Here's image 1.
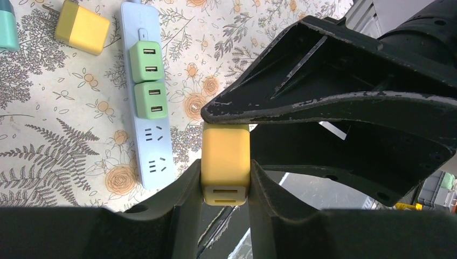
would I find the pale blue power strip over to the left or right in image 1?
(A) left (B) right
A
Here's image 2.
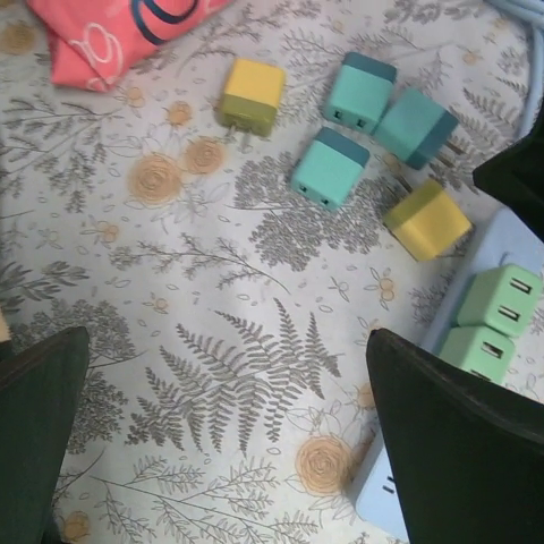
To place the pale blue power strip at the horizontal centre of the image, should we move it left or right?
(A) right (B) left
B
